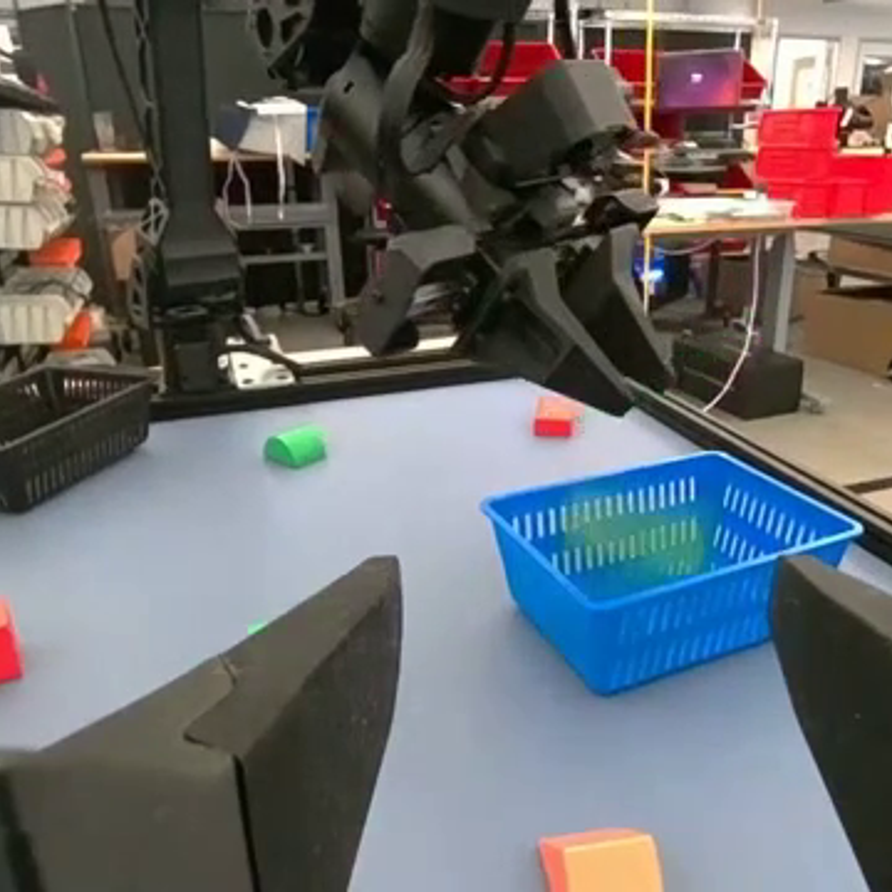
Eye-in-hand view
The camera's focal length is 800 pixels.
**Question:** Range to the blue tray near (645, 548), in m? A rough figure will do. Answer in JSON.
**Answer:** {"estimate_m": 0.44}

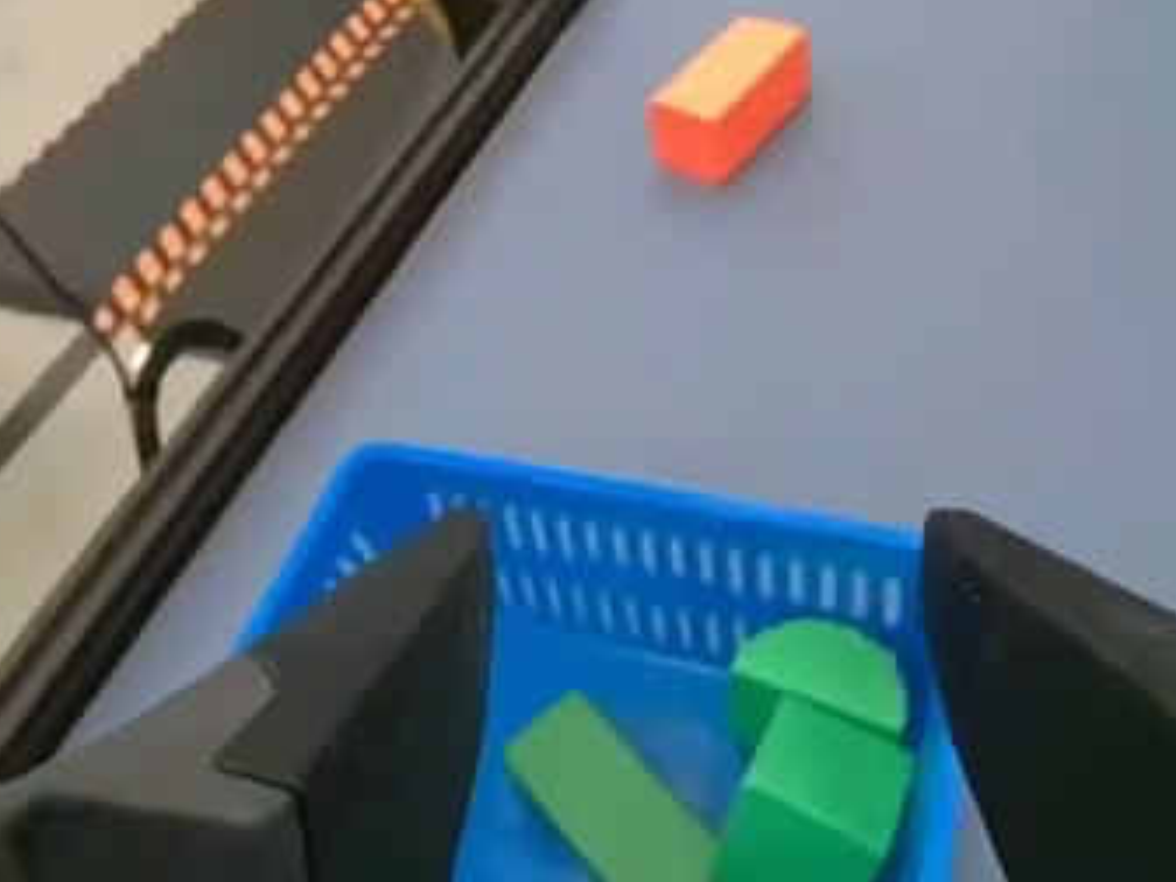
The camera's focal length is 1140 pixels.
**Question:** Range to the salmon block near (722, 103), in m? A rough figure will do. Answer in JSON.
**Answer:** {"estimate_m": 0.40}

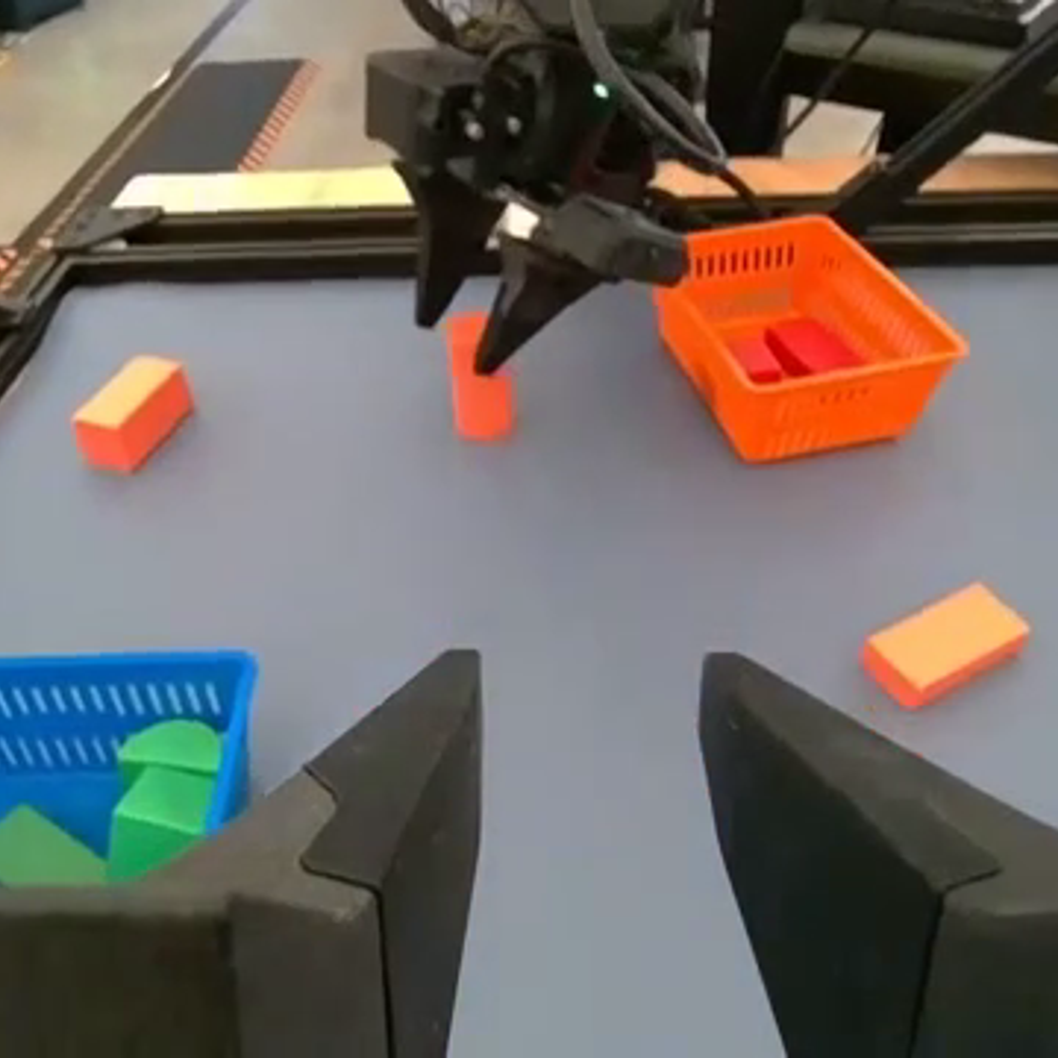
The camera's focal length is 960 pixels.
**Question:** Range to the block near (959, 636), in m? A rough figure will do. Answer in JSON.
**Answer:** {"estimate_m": 0.37}

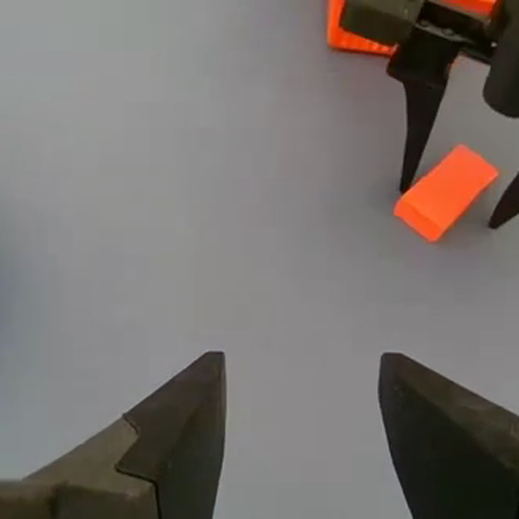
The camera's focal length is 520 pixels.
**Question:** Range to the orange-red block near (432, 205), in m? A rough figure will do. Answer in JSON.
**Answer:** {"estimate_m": 0.28}

